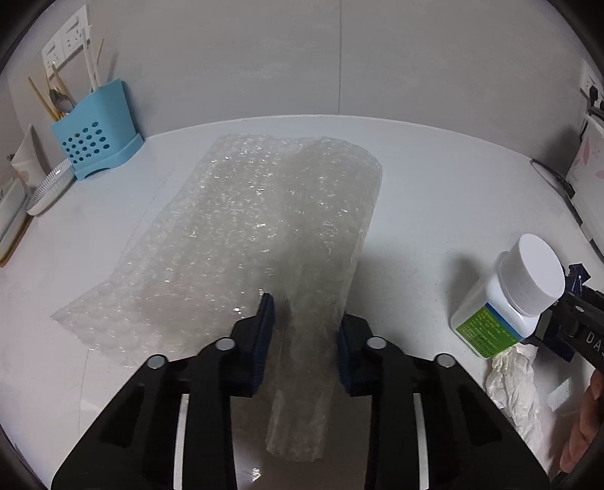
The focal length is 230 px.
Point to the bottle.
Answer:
(517,294)

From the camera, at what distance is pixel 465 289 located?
129 mm

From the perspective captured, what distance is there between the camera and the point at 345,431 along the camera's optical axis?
87 millimetres

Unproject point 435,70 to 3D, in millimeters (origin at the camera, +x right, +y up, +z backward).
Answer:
(186, 243, -206)

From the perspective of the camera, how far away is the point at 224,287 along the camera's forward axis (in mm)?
140

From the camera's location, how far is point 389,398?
5.2 centimetres

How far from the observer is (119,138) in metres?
0.245

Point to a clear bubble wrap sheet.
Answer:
[245,225]

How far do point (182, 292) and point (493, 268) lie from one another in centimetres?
18.4

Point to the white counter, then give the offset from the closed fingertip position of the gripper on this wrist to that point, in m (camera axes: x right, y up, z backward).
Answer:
[433,196], offset (0.124, 0.082, -0.055)

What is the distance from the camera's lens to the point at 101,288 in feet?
0.458

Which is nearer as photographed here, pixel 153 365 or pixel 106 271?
pixel 153 365

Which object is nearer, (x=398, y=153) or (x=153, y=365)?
(x=153, y=365)

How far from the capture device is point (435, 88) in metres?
0.228

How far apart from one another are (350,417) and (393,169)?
212mm

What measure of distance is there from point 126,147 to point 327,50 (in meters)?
0.321

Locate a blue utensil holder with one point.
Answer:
[98, 147]

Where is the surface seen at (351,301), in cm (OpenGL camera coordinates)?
(3.0, -3.2, -13.1)

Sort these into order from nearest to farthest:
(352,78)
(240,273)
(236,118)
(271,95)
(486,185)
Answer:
(240,273) < (486,185) < (352,78) < (271,95) < (236,118)

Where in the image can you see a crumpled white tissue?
(517, 384)

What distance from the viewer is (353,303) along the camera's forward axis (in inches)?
5.13

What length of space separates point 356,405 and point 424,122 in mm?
363
